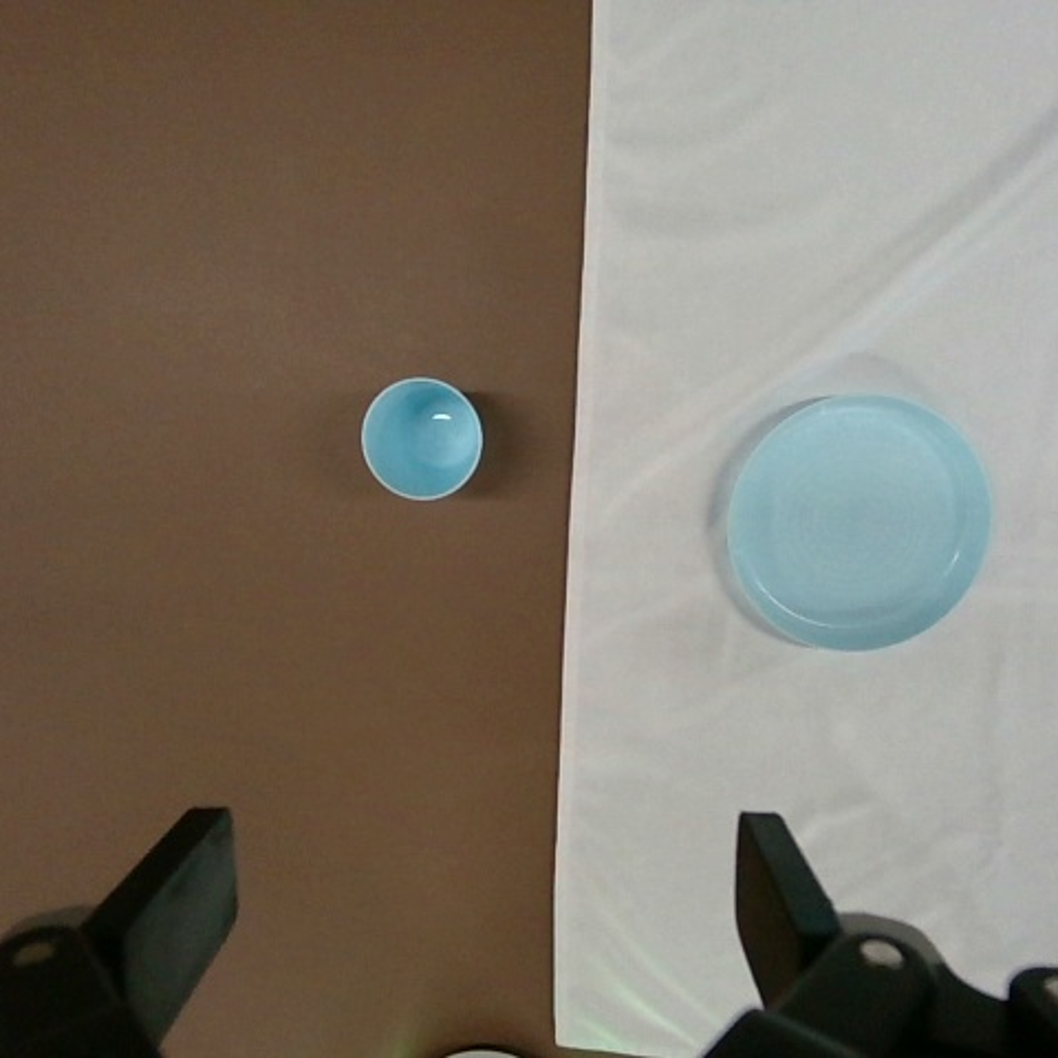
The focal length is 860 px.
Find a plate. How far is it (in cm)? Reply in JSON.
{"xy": [862, 501], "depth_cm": 61.0}
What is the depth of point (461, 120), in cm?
57.9
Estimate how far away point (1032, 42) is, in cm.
55.8
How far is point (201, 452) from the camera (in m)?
0.623
